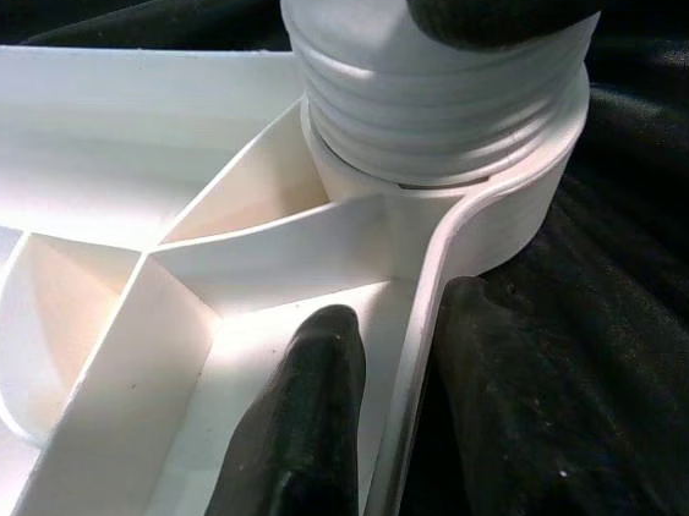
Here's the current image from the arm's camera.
Pixel <531, 274> lies at roughly 11.8 centimetres from the camera.
The distance from the camera to pixel <293, 307> is 14.4 centimetres.
In this image, the depth of pixel <98, 465> is roughly 11.2 centimetres.
Comparing pixel <581, 295> with pixel <99, 224>, the object at greater depth is pixel <99, 224>.
